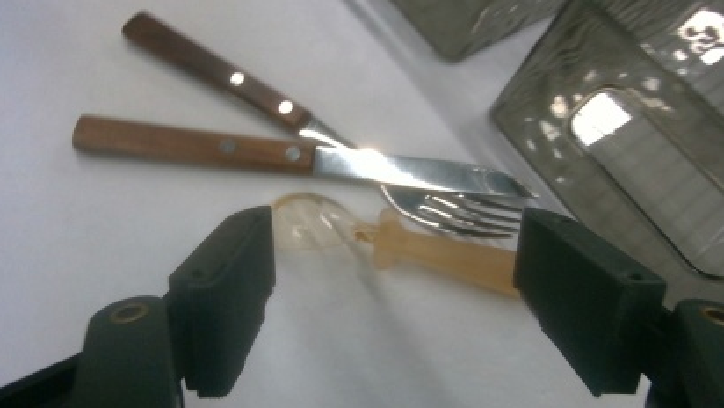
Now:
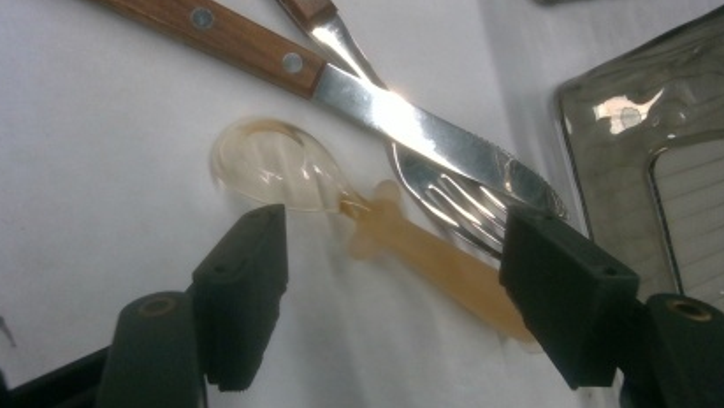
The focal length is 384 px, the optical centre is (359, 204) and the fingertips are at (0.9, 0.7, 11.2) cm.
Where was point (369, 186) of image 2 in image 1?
[373, 216]
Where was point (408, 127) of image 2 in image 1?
[388, 170]
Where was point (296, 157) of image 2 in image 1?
[314, 213]
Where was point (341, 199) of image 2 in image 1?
[355, 230]
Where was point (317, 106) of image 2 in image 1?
[317, 178]
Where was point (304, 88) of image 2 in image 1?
[306, 167]
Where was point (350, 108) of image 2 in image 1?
[342, 171]
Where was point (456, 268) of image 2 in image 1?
[459, 253]
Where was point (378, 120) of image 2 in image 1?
[364, 173]
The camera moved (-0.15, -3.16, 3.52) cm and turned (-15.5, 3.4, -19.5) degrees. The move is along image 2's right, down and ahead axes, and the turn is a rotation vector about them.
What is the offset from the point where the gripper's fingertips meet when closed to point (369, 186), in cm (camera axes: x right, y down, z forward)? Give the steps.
Same point in image 1: (373, 216)
Lens distortion: small
Corrected for the turn = (373, 216) rotated by (15.5, -3.4, 19.5) degrees = (364, 113)
Shift in y = 113 - 186 = -73 px
Pixels from centre = 113 - 204 = -91 px
Depth = (focal length × move down - pixels from centre × move ahead) / shift = (384 × (-3.16) - (-91) × 3.52) / (-73) = (-1213.44 - (-320.32)) / (-73) = -893.12 / (-73) = 12.2 cm
Right of the camera = (x - centre x) × depth / focal length = (369 - 359) × 12.2 / 384 = 0.3 cm
Down from the camera = (y - centre y) × depth / focal length = (186 - 204) × 12.2 / 384 = -0.6 cm
From the fingertips = (right, down, depth) - fingertips = (0.3, -0.6, 12.2) - (0.9, 0.7, 11.2) = (-0.6, -1.3, 1.0) cm
Between the fingers? maybe
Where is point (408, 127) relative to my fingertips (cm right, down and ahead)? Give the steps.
Same point in image 1: (388, 170)
Lens distortion: small
Corrected for the turn = (388, 170) rotated by (15.5, -3.4, 19.5) degrees = (395, 71)
Shift in y = 71 - 127 = -56 px
Pixels from centre = 71 - 204 = -133 px
Depth = (focal length × move down - pixels from centre × move ahead) / shift = (384 × (-3.16) - (-133) × 3.52) / (-56) = (-1213.44 - (-468.16)) / (-56) = -745.28 / (-56) = 13.3 cm
Right of the camera = (x - centre x) × depth / focal length = (408 - 359) × 13.3 / 384 = 1.7 cm
Down from the camera = (y - centre y) × depth / focal length = (127 - 204) × 13.3 / 384 = -2.7 cm
From the fingertips = (right, down, depth) - fingertips = (1.7, -2.7, 13.3) - (0.9, 0.7, 11.2) = (0.8, -3.4, 2.1) cm
Between the fingers? no
